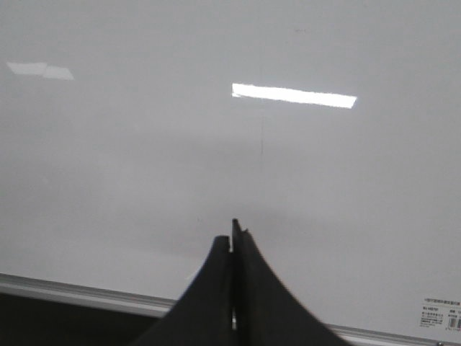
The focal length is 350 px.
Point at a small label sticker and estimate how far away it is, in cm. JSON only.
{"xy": [441, 317], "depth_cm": 33.1}
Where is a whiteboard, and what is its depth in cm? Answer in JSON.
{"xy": [145, 159], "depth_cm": 32.5}
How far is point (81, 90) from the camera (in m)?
0.32
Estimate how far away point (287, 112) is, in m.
0.31
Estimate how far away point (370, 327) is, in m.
0.34
